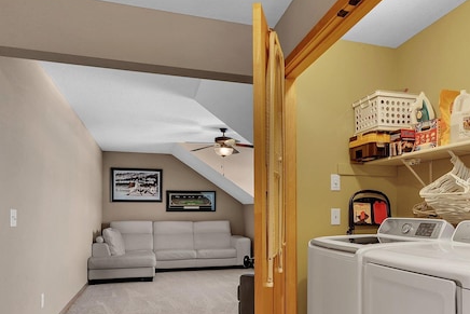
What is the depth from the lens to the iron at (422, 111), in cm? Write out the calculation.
Edges: (422, 91), (422, 124)
Actual size across the line of sight: about 19.9 cm
Size in pixels = 124 - 91 = 33 px
Focal length: about 390 px
Depth = focal length * actual size / size in pixels = 390 * 19.9 / 33 = 235.2 cm
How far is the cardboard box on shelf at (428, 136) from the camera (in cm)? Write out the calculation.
Edges: (426, 121), (426, 149)
Actual size across the line of sight: about 15.4 cm
Size in pixels = 149 - 121 = 28 px
Depth = focal length * actual size / size in pixels = 390 * 15.4 / 28 = 214.5 cm
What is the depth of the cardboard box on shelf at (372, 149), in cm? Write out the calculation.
Edges: (348, 151), (390, 141)
Actual size across the line of sight: about 27.2 cm
Size in pixels = sqrt((390 - 348)^2 + (151 - 141)^2) = 43 px
Depth = focal length * actual size / size in pixels = 390 * 27.2 / 43 = 246.7 cm
